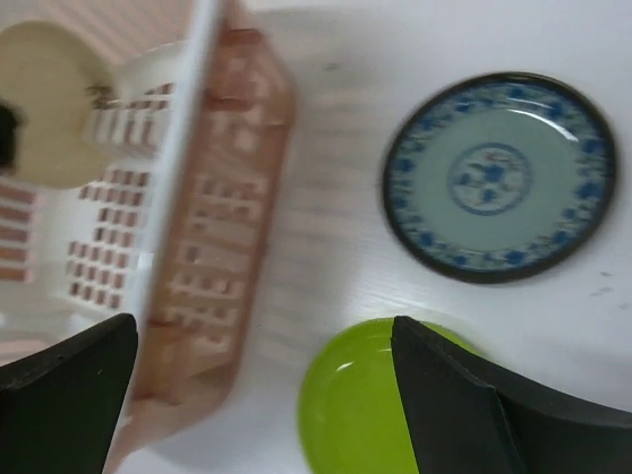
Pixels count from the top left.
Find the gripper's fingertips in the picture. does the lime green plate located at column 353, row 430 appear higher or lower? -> Lower
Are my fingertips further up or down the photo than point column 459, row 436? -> Up
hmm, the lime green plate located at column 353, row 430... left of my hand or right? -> Right
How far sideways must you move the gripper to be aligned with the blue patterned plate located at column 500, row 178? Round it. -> Right 16 centimetres
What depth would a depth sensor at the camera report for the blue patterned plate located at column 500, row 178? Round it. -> 32 centimetres
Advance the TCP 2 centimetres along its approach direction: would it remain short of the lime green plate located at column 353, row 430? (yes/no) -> Yes
